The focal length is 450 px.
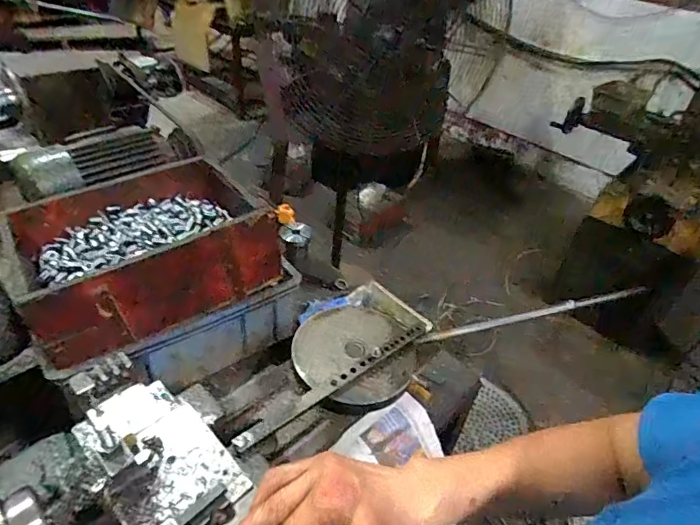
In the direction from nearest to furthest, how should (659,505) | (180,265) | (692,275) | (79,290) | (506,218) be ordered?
1. (659,505)
2. (79,290)
3. (180,265)
4. (692,275)
5. (506,218)

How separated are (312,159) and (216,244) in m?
2.221

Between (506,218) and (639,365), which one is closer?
(639,365)

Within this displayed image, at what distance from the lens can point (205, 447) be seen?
0.510m

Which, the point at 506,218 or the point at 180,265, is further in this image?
the point at 506,218

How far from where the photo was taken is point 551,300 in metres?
2.083

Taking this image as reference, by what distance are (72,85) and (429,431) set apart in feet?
3.808

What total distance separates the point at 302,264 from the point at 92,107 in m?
0.703

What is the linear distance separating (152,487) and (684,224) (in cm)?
190.6

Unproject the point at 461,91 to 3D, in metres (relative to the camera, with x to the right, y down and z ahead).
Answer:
(0.534, -0.816, 2.152)

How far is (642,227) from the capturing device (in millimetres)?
1658

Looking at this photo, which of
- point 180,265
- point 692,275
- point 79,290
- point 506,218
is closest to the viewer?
point 79,290

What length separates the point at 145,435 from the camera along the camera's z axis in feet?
1.710

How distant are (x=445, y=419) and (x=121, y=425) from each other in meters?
0.496

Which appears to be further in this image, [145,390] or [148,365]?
[148,365]

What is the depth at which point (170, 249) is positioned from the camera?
2.138ft

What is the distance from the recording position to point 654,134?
1722mm

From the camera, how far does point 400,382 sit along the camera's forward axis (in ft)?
2.233

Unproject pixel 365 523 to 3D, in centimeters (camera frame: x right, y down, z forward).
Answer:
(1.0, 17.2, 29.9)

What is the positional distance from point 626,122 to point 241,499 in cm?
188.8

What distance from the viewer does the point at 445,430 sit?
781mm

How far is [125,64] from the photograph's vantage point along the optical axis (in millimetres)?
1287

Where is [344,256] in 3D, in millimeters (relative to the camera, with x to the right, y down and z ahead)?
(-24, -31, 2533)
